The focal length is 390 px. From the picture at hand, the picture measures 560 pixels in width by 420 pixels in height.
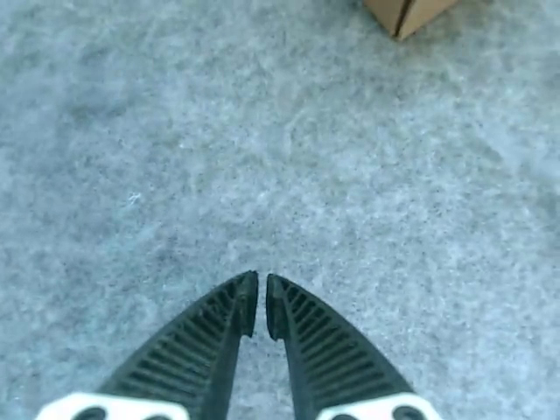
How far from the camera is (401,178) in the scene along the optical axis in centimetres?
14.0

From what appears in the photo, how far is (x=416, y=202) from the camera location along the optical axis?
0.139 metres

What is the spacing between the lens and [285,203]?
14.2 centimetres

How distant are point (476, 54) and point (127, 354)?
165mm

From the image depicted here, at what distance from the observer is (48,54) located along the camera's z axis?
0.159 m

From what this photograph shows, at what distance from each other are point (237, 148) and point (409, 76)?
68 mm

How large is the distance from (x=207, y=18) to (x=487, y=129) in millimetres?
113

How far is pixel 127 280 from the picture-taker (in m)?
0.143

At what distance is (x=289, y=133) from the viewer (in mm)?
145

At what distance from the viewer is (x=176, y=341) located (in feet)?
0.305

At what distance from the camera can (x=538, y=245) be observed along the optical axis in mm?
134

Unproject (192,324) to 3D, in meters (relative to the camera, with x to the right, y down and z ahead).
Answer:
(-0.024, 0.028, 0.098)

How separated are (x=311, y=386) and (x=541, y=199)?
0.343 feet

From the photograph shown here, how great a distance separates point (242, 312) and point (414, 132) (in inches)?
3.41

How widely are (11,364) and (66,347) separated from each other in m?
0.022

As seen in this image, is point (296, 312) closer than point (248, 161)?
Yes

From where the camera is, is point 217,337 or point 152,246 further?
point 152,246

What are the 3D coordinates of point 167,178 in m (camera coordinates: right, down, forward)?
(-0.046, -0.012, 0.147)

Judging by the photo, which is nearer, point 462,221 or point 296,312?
point 296,312

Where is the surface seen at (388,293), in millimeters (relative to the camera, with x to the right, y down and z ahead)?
(34, 28, 135)

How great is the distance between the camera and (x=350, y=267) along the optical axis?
0.137 m
